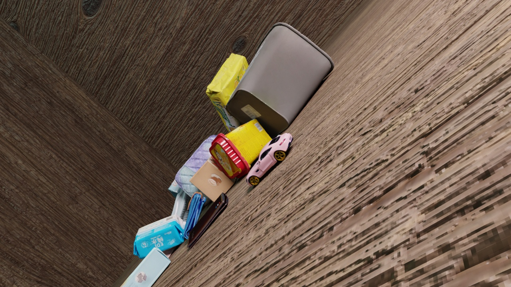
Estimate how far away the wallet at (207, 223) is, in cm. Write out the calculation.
Opposite edges: (227, 196), (188, 242)
Actual span: about 13.1 cm
Apparent span = sqrt((227 - 188)^2 + (242 - 196)^2) = 60 px
Focal length: about 370 px
Distance = focal length * actual span / apparent span = 370 * 13.1 / 60 = 80.8 cm
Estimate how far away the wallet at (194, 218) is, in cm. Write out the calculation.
Opposite edges: (201, 193), (183, 237)
Actual span: about 11.8 cm
Apparent span = sqrt((201 - 183)^2 + (237 - 193)^2) = 48 px
Distance = focal length * actual span / apparent span = 370 * 11.8 / 48 = 91.0 cm
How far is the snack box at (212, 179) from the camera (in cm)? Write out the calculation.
Opposite edges: (199, 168), (226, 192)
Actual span: about 9.6 cm
Apparent span = sqrt((226 - 199)^2 + (192 - 168)^2) = 36 px
Distance = focal length * actual span / apparent span = 370 * 9.6 / 36 = 98.7 cm
